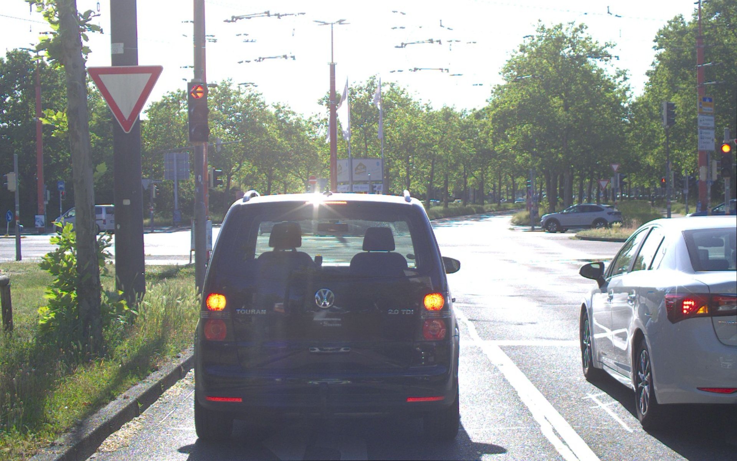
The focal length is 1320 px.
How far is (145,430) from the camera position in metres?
9.12

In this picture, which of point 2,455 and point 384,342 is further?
point 384,342

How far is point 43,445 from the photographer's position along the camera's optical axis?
25.3 ft

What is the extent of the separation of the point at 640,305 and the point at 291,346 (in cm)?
288

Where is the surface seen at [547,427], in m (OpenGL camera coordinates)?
(1.28, -1.41, -9.30)

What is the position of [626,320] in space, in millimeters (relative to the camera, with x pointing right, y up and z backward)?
(2000, -721, -10113)

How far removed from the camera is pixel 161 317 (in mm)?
13786

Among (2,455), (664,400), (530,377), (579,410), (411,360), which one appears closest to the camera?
(2,455)

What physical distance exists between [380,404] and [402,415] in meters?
0.17

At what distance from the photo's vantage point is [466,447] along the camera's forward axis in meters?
8.56

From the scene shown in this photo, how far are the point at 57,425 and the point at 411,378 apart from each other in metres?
2.27

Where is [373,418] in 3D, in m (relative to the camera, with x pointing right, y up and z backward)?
(0.04, -1.20, -8.21)

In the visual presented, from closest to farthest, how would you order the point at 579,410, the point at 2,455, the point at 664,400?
1. the point at 2,455
2. the point at 664,400
3. the point at 579,410

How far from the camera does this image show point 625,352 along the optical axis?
33.4ft

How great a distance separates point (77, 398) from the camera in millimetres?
9435

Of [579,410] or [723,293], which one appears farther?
[579,410]

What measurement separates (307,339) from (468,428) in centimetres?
178

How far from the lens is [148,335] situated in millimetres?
13260

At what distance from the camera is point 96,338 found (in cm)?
1210

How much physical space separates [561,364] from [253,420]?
17.5ft

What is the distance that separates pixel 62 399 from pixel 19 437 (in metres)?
1.29

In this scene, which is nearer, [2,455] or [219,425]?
[2,455]

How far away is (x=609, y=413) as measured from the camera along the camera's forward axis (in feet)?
32.5
